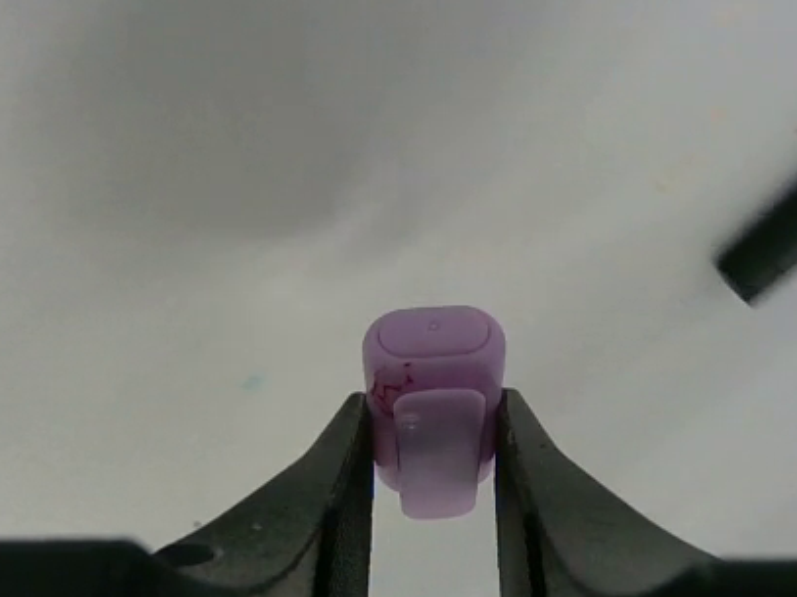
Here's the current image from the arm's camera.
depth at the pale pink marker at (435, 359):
12.7 cm
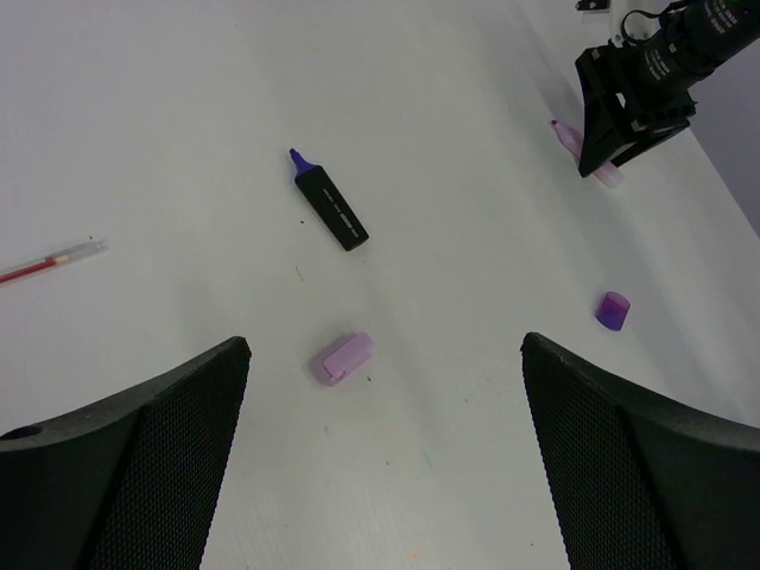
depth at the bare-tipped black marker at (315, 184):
37.9 cm
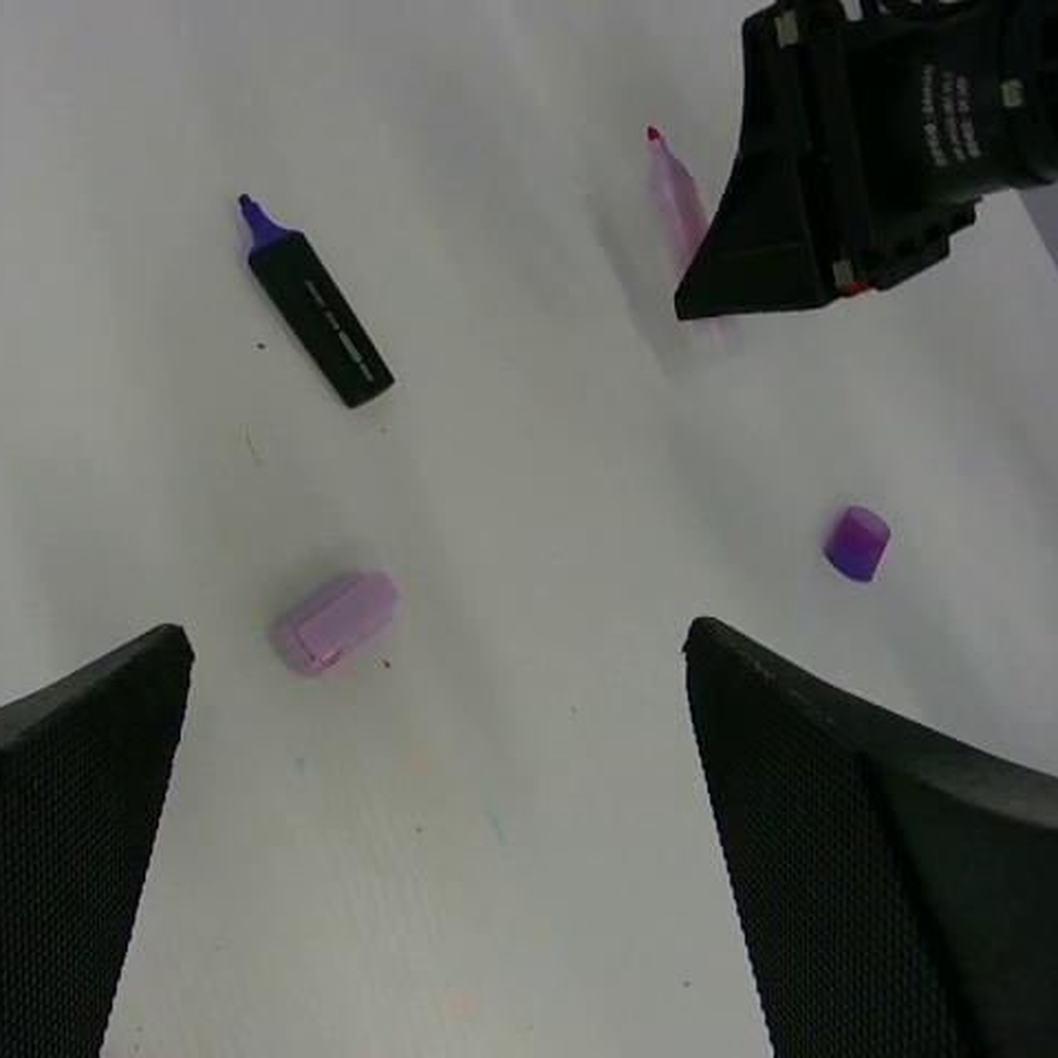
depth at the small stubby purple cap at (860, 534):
42.8 cm
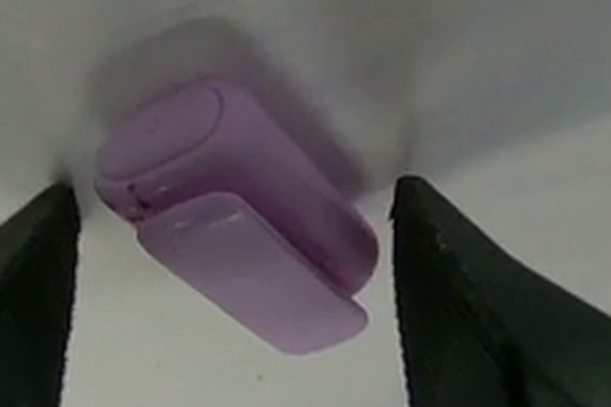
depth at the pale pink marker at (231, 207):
12.7 cm
